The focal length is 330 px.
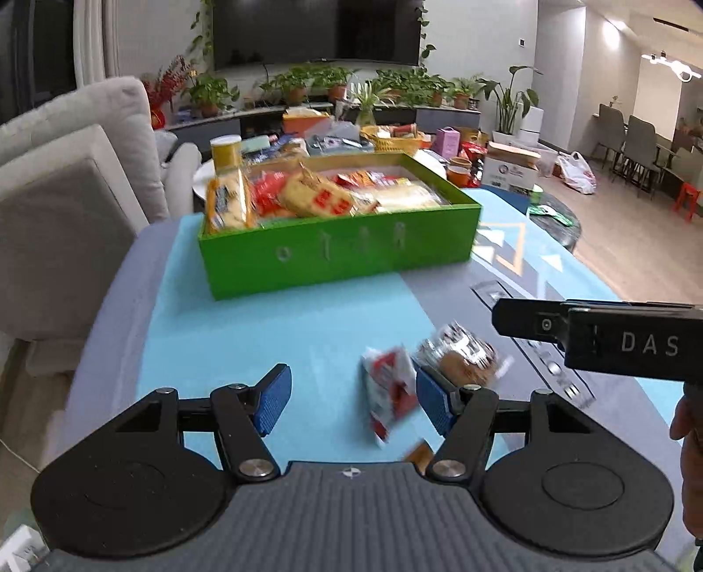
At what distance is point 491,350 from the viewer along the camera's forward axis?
222 millimetres

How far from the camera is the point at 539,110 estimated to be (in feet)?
8.348

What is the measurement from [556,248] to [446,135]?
2257 mm

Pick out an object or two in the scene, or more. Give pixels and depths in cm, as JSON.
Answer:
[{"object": "blue-and-grey mat", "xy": [286, 335], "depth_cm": 26.6}, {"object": "red-and-white packet", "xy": [389, 396], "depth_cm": 19.2}]

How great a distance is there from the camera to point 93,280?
47.8 centimetres

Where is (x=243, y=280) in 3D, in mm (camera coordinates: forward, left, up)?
(292, 99, 14)

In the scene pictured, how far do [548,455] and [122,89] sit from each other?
593 mm

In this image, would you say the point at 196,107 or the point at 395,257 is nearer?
the point at 395,257

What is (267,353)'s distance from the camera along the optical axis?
9.84 inches

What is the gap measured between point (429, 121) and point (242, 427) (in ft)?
9.288

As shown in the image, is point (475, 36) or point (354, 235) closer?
point (354, 235)

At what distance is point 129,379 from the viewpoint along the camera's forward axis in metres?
0.218

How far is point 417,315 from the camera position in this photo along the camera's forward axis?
286mm

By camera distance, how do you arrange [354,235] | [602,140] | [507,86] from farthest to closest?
[602,140] > [507,86] > [354,235]

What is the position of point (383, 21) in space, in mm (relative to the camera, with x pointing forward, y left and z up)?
(1907, -248, 2134)

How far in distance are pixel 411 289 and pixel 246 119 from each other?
220.9 centimetres

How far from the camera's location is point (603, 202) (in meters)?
2.200

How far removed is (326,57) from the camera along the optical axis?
199.8 centimetres
